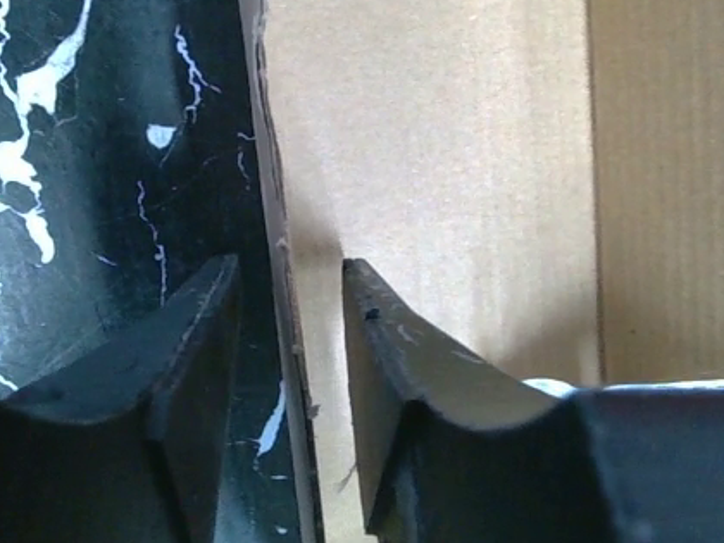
Prompt: How far is it, along the gripper's heading, from the fingertips to the cardboard @ (543, 9)? Roughly is fine.
Response: 57 millimeters ahead.

Prompt: Sideways distance, fingertips to the cardboard @ (543, 9)? Roughly is fine.
Response: Something like 62 millimeters to the right.

